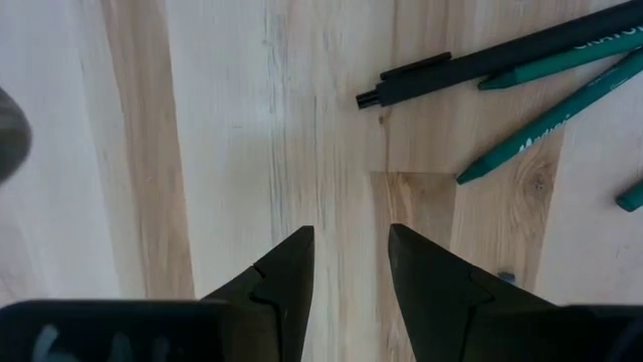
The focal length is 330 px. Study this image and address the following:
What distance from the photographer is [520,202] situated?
150mm

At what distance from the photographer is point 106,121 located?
154 millimetres

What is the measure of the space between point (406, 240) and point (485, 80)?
0.285 feet

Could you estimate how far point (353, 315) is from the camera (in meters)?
0.171

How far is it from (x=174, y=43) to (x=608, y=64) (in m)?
0.183

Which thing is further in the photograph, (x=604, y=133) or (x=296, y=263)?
(x=604, y=133)

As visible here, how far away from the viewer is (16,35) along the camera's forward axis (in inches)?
5.77

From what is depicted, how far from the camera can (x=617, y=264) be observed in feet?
0.506

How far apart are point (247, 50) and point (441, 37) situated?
8.3cm

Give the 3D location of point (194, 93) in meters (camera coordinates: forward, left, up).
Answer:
(0.148, 0.059, 0.042)

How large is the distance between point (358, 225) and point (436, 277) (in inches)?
3.44

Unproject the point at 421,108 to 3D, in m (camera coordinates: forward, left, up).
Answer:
(0.142, -0.043, 0.033)

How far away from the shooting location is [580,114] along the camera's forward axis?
138mm

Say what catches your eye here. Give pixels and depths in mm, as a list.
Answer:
- black pen [482, 61]: 130 mm

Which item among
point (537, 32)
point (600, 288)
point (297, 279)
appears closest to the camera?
point (297, 279)

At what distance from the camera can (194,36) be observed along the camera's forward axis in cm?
14.1

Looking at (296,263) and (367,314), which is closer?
(296,263)

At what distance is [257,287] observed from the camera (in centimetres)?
6.5
